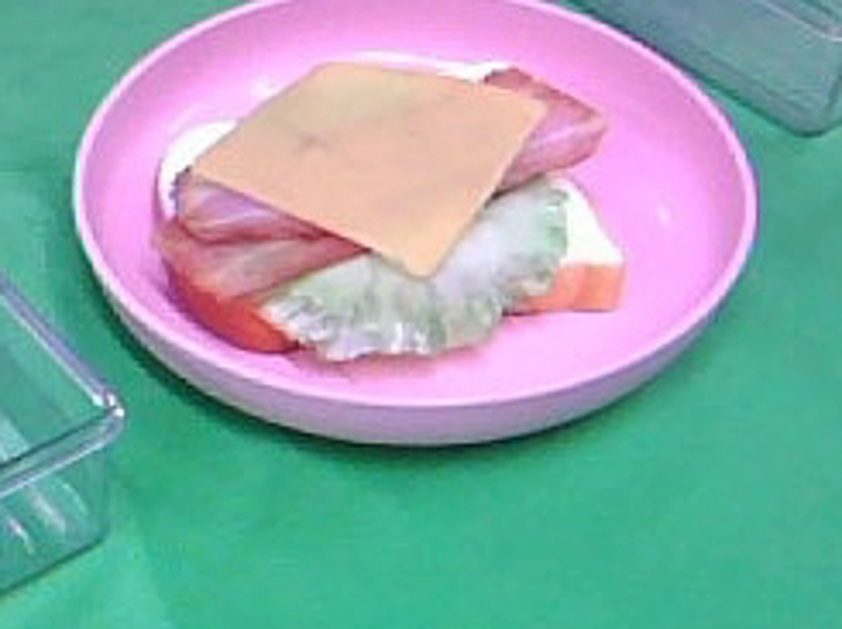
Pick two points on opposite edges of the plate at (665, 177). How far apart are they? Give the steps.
Actual size ~ 20.7 cm
Opposite edges: (77, 213), (754, 213)
Size in pixels = 754 - 77 = 677 px
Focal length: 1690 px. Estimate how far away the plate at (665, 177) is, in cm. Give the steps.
Depth = focal length * actual size / size in pixels = 1690 * 20.7 / 677 = 51.7 cm
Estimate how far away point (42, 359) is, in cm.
46.1
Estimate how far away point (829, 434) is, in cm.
49.6
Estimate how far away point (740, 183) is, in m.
0.53
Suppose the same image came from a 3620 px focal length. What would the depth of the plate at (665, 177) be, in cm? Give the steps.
Depth = focal length * actual size / size in pixels = 3620 * 20.7 / 677 = 110.7 cm
